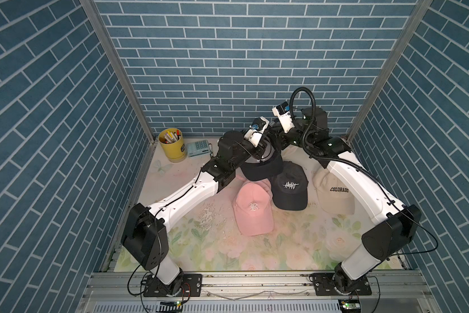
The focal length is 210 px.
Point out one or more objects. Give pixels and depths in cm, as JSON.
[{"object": "yellow pen holder cup", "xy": [171, 140], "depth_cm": 107.8}, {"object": "teal desk calculator", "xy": [195, 149], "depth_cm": 114.9}]
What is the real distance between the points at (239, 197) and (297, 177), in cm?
29.5
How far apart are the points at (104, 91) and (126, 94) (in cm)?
15.9
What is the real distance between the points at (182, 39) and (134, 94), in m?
0.383
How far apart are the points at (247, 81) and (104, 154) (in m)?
0.696
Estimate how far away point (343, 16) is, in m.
0.791
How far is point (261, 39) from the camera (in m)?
0.845
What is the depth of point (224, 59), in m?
0.910
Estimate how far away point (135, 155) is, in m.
1.096
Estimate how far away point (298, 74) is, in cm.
96.7
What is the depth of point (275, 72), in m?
0.957
